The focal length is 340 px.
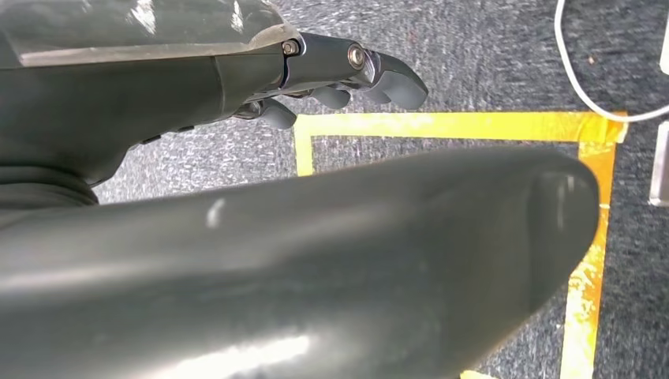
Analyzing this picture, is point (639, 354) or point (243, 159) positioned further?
point (243, 159)

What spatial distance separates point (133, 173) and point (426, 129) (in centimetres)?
77.8

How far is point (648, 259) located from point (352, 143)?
42.5cm

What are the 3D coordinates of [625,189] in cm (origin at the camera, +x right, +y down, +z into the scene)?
(35.8, -0.3, 41.6)

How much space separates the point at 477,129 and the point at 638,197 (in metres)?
0.205

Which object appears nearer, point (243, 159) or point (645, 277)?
point (645, 277)

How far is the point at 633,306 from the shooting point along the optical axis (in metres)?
0.433

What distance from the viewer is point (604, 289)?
17.52 inches

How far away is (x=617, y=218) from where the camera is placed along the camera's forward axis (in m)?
0.425

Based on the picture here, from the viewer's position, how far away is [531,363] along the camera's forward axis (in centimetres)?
50.3

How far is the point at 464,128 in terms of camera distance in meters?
0.487

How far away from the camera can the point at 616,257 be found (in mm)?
433

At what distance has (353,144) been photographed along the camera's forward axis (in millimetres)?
579

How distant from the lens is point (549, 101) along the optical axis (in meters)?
0.431

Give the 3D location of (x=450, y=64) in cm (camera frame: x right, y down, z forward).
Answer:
(16.4, -18.0, 48.0)

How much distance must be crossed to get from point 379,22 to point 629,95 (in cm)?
33.6

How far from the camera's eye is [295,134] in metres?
0.618

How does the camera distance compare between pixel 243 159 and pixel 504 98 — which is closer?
pixel 504 98

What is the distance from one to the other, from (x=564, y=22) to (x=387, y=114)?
248mm

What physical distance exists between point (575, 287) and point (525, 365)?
0.145m

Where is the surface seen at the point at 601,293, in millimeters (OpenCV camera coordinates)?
(353, 134, 447)
